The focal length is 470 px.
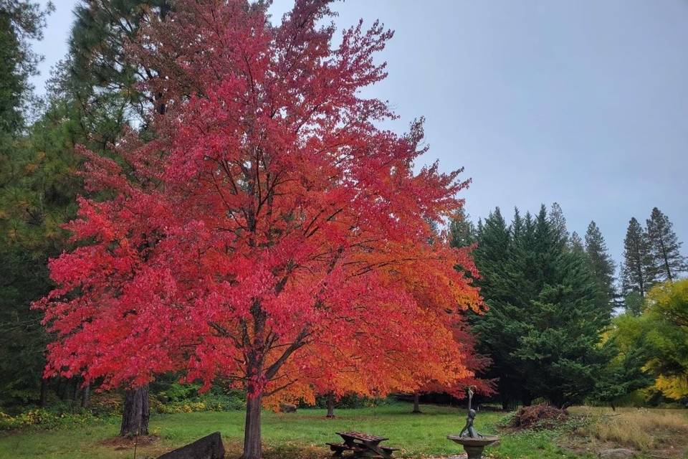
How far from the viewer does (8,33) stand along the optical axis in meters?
10.4

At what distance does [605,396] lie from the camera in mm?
24438

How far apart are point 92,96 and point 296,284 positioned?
35.3ft

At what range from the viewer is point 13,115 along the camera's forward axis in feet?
36.2

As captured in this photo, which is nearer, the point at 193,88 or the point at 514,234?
the point at 193,88

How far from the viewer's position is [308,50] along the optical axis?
366 inches

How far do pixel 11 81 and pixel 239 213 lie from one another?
19.9 feet

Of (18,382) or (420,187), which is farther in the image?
(18,382)

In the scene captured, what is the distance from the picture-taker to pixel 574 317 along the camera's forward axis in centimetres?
2661

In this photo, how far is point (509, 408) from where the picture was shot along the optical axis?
30672mm

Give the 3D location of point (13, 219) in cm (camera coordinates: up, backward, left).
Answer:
(27, -1201, 852)

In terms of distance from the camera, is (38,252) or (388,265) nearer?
(388,265)

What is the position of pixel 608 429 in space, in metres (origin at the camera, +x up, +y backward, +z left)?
(-5.10, -11.87, -6.74)

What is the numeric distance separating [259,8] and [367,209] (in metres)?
9.22

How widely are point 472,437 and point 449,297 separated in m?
2.65

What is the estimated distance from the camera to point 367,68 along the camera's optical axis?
906cm

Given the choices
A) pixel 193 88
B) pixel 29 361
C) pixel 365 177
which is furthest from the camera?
pixel 29 361

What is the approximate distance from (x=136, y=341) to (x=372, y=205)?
14.3 ft

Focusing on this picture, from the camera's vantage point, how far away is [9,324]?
1580 centimetres

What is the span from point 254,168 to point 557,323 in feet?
76.5

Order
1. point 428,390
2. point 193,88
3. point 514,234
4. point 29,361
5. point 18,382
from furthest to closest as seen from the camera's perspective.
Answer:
point 514,234
point 428,390
point 18,382
point 29,361
point 193,88

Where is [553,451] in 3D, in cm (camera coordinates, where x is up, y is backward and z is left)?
(-539, -1132, -509)

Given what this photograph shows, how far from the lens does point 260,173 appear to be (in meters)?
9.84
